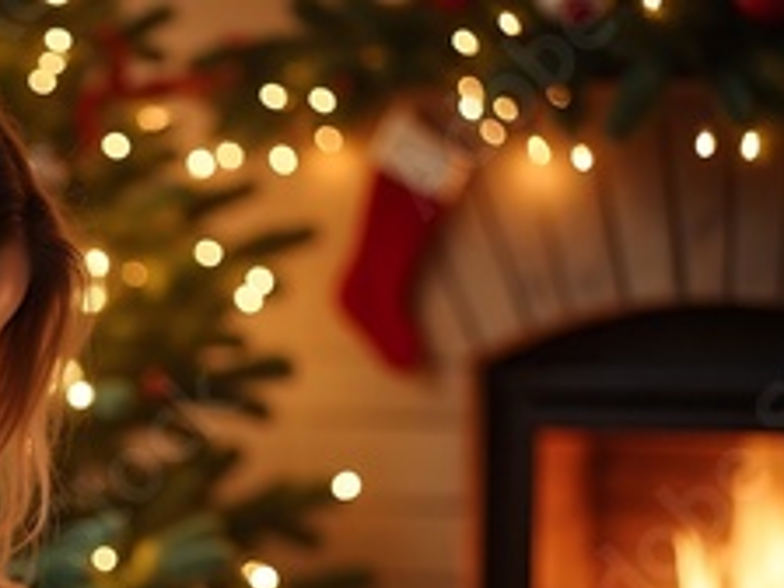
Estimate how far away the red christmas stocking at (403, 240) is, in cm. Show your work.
Endpoints: (431, 127), (380, 359)
True size ≈ 35.8 cm
Size in the image = √((431 − 380)² + (359 − 127)²) = 238 px
Focal length ≈ 2440 px
Depth = focal length × true size / size in the image = 2440 × 35.8 / 238 = 367.0 cm
